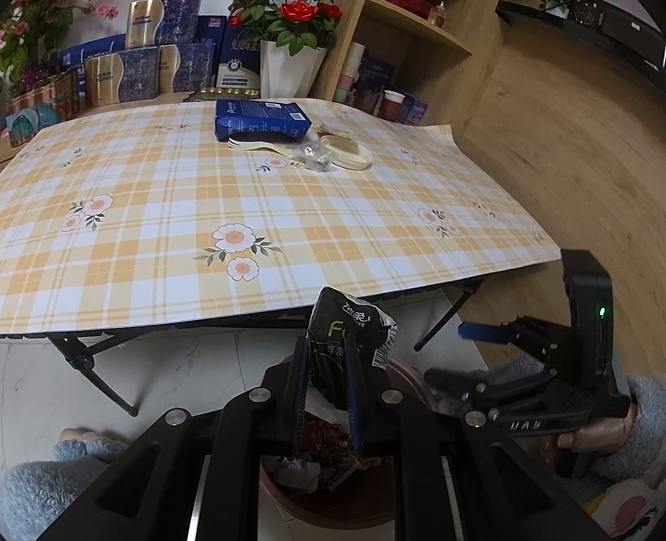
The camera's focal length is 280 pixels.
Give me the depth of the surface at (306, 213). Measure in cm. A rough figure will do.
Depth: 29 centimetres.
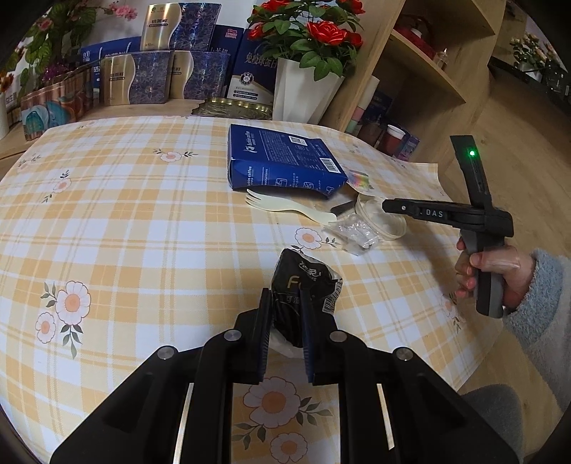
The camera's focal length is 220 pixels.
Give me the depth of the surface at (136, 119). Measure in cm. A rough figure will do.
Depth: 32 centimetres.
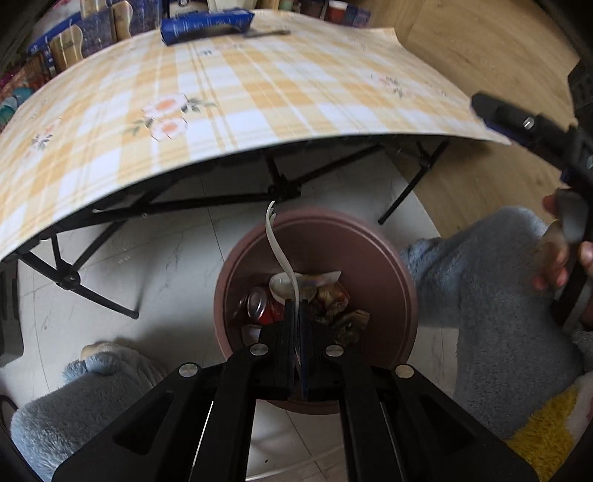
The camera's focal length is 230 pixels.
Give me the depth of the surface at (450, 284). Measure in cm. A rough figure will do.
Depth: 27 centimetres.
